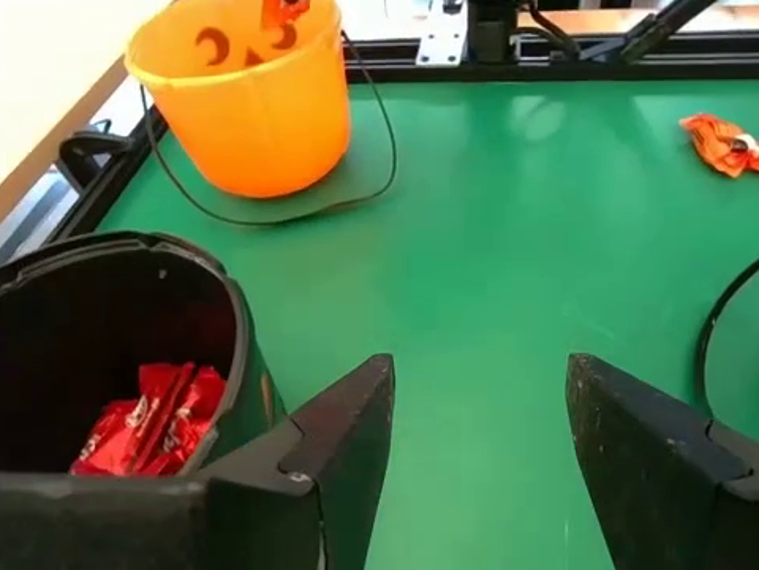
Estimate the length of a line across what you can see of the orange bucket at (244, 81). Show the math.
Actual size ≈ 15.4 cm
Opposite edges: (154, 98), (347, 98)
Size in the image = 347 − 154 = 193 px
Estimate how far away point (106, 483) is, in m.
0.04
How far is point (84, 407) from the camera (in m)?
0.32
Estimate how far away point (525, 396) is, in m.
0.33
